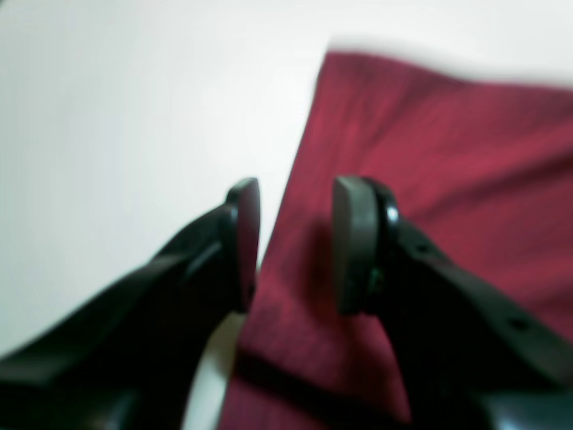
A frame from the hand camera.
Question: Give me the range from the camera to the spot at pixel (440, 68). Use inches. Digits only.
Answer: 6.1

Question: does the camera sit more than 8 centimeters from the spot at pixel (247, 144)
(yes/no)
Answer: yes

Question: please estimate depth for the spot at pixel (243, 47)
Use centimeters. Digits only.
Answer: 17.5

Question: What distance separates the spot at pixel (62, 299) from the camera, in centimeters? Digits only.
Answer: 14.1

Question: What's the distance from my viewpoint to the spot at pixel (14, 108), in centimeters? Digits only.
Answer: 18.0

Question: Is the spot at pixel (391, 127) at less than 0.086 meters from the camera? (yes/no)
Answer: no

